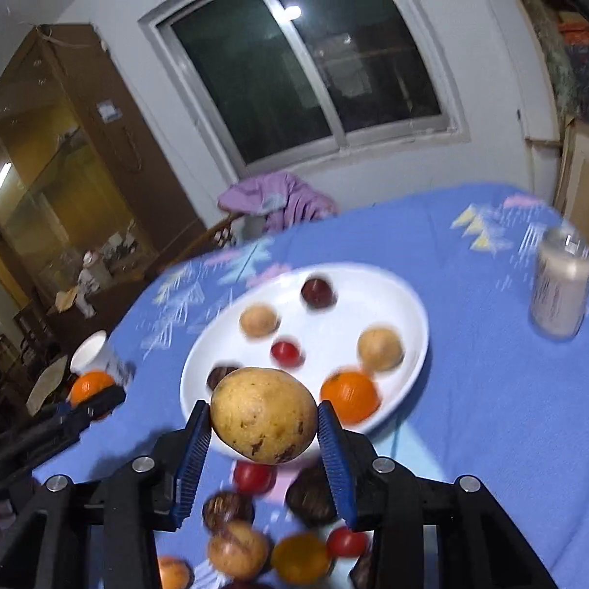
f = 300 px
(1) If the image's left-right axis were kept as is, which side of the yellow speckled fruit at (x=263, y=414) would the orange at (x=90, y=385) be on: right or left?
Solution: left
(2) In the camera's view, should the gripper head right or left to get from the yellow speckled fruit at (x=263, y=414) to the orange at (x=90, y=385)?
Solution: left
